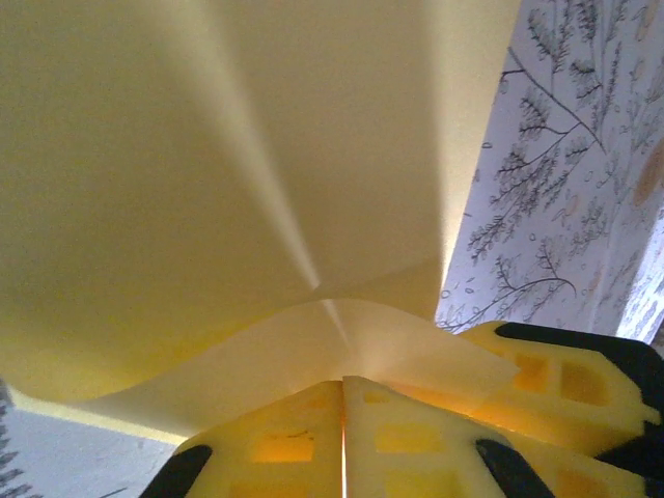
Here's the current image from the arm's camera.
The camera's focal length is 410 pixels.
Along the camera's viewing axis, point (218, 164) is 63 mm out.
The difference in camera distance, point (418, 380) minus point (343, 212), is 24 mm.
Along the camera's viewing axis, point (481, 98) is 97 mm out.
The distance from the camera to point (319, 402) is 78 mm.
